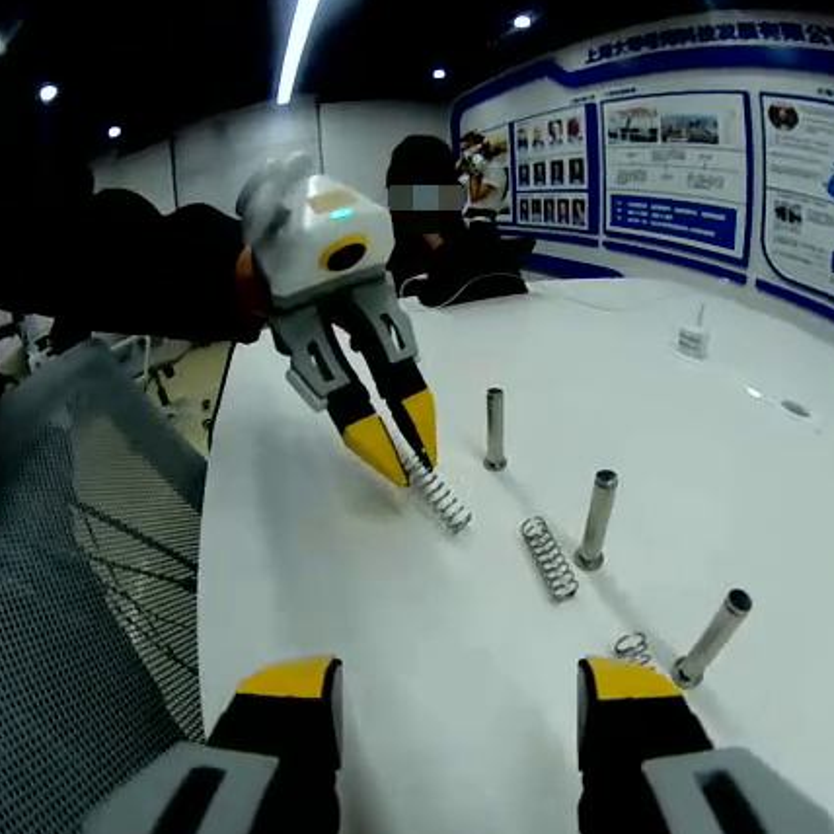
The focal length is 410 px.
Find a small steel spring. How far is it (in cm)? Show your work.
Location: (435, 490)
Endpoints: (407, 458), (464, 527)
Size in the image = √((464 − 407)² + (527 − 458)²) = 89 px
Real size ≈ 5.6 cm
Depth = focal length × real size / size in the image = 410 × 5.6 / 89 = 25.8 cm
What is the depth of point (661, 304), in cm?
74.3
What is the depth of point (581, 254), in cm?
281.4
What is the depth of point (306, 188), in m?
0.164
